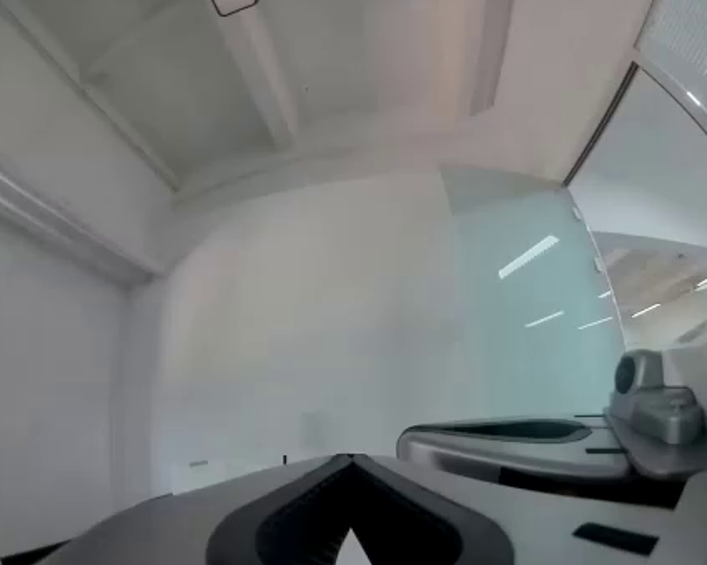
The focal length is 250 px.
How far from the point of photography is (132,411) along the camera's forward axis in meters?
1.215

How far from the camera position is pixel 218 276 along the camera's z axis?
1.489 m

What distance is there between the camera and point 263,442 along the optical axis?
1.043 meters

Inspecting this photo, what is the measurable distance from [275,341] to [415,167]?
4.726ft

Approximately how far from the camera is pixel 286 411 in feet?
3.594

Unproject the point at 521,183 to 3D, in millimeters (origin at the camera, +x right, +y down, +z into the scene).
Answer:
(1066, -670, 1443)

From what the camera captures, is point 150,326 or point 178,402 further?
point 150,326

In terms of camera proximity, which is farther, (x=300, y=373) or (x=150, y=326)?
(x=150, y=326)

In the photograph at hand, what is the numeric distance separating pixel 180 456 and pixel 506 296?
202.7 cm

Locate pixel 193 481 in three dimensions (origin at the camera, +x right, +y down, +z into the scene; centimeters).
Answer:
(-55.1, 65.3, 59.3)

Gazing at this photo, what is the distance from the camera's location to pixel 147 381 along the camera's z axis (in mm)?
1283

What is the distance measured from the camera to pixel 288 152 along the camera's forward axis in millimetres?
2017

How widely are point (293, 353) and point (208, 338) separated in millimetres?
564

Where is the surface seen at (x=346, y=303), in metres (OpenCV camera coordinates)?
(-0.034, 0.105, 1.280)

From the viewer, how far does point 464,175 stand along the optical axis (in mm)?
1517

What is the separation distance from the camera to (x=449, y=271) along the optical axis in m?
1.268

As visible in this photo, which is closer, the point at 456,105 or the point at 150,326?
the point at 150,326

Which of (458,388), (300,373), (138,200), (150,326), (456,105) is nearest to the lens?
(458,388)

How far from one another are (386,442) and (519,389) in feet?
2.233

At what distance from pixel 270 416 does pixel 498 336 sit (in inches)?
47.14

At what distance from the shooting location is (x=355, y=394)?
1.088 meters

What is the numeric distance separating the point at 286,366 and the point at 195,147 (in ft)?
7.109

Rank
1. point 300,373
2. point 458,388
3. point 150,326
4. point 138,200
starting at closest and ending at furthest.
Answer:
point 458,388 < point 300,373 < point 150,326 < point 138,200
